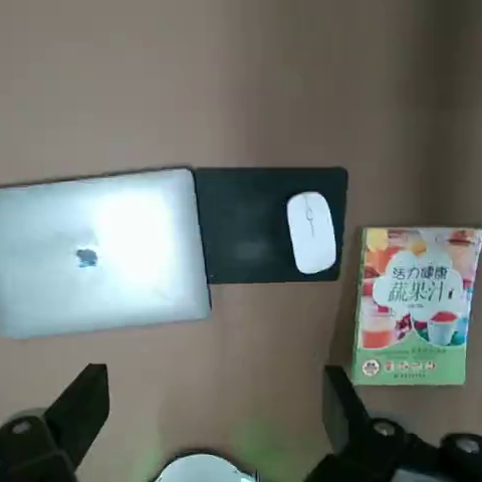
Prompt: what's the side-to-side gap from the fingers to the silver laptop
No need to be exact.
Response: 18 cm to the left

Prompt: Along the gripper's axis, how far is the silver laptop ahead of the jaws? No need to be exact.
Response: 36 cm

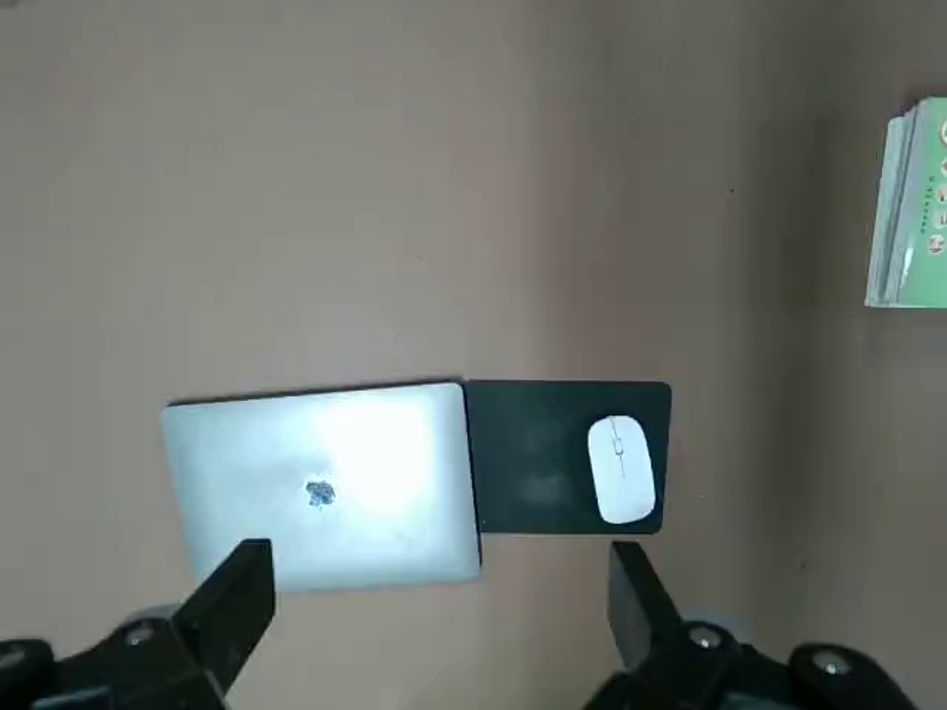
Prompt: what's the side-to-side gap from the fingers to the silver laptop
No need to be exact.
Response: 12 cm to the left

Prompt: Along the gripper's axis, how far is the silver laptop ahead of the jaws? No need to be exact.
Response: 41 cm

